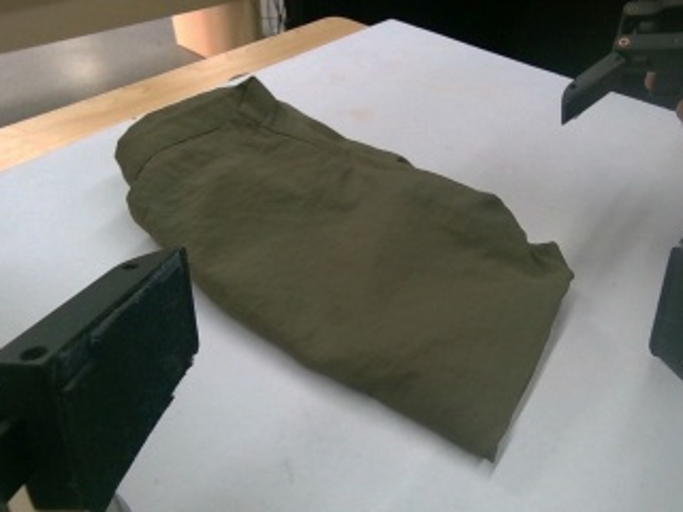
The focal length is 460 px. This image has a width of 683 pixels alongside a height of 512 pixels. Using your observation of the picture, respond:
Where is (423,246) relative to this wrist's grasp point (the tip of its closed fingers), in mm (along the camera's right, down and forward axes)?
(31, -8, 163)

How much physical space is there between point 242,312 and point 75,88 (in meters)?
2.036

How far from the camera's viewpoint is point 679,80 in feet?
0.782

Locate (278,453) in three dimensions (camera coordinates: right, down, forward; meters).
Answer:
(-0.029, 0.092, 0.217)

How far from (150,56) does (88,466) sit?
2.378 metres

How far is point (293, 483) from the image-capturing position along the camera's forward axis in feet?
0.680

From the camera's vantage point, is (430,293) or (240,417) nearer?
(240,417)

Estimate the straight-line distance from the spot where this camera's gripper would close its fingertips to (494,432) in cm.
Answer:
13.7

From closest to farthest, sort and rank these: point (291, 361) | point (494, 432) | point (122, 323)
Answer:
point (122, 323), point (494, 432), point (291, 361)

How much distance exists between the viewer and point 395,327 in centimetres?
23.8

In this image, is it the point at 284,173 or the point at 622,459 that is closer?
the point at 622,459

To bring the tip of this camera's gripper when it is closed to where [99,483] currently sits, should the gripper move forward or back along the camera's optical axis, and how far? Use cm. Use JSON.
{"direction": "back", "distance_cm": 4.6}

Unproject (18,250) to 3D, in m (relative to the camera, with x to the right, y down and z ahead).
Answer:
(-0.204, -0.003, 0.306)

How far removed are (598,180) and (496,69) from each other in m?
0.219

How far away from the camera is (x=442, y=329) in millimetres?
238

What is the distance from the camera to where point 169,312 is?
3.22 inches

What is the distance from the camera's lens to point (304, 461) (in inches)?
8.42

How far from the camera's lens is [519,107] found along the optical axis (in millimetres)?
468

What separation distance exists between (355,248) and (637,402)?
0.174 m

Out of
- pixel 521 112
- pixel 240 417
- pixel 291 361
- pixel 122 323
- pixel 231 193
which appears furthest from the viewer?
pixel 521 112

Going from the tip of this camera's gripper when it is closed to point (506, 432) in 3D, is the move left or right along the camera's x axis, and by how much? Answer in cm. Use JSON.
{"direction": "right", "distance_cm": 6.5}

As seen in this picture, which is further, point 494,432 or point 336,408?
point 336,408

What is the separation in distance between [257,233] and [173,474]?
5.26 inches

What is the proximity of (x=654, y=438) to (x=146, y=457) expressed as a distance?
0.808 ft

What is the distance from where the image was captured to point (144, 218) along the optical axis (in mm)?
280

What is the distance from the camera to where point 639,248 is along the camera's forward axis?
32.2 cm

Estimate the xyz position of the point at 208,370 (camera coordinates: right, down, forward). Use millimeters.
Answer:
(-69, 60, 247)
